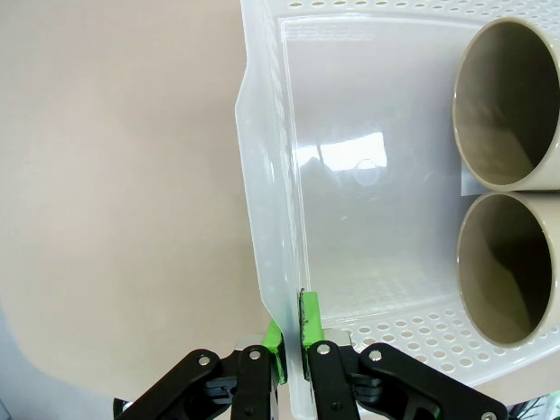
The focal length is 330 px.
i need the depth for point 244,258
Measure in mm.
245 millimeters
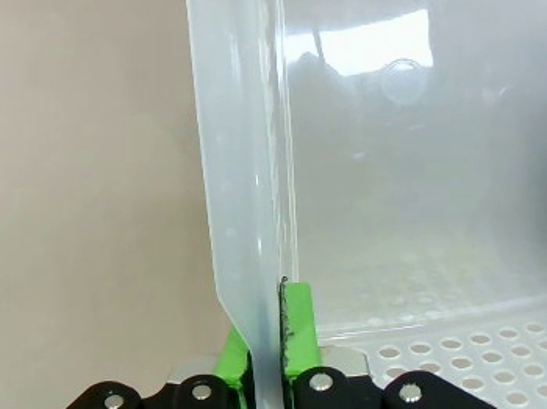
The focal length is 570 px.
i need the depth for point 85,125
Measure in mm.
233 millimeters
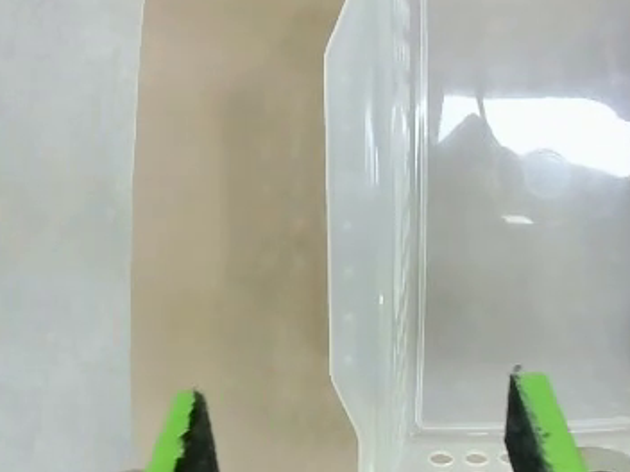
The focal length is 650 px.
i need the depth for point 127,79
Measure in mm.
1031 millimeters
